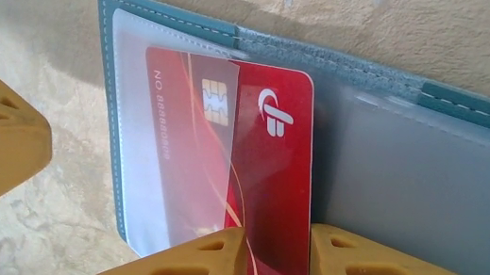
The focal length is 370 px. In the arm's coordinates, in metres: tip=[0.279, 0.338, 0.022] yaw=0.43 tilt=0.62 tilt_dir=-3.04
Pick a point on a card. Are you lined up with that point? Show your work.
Card: at (250, 139)
Spot straight below the gripper: (279, 242)
Gap right in the image: about -0.005 m
Gap up in the image: about 0.028 m
Image right, in the arm's axes = (cos(yaw), sin(yaw)) = (cos(0.43), sin(0.43)) = (0.909, 0.417)
Image up, in the arm's axes = (-sin(yaw), cos(yaw)) = (-0.417, 0.909)
Move = gap right * image right + gap up * image up = -0.005 * (0.909, 0.417) + 0.028 * (-0.417, 0.909) = (-0.016, 0.023) m
Goal = tip + move = (0.279, 0.338) + (-0.016, 0.023) = (0.263, 0.361) m
Length of the move = sqrt((-0.016)^2 + 0.023^2) = 0.028 m
Lined up (within 0.02 m)? 0.028 >= 0.02, so no
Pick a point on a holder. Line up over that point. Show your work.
Holder: at (467, 196)
Spot straight below the gripper: (279, 242)
Gap right in the image: about 0.040 m
Gap up in the image: about 0.022 m
Image right, in the arm's axes = (cos(yaw), sin(yaw)) = (cos(0.43), sin(0.43)) = (0.909, 0.417)
Image up, in the arm's axes = (-sin(yaw), cos(yaw)) = (-0.417, 0.909)
Move = gap right * image right + gap up * image up = 0.040 * (0.909, 0.417) + 0.022 * (-0.417, 0.909) = (0.027, 0.037) m
Goal = tip + move = (0.279, 0.338) + (0.027, 0.037) = (0.306, 0.375) m
Length of the move = sqrt(0.027^2 + 0.037^2) = 0.046 m
Lined up already (within 0.02 m)? 0.046 >= 0.02, so no
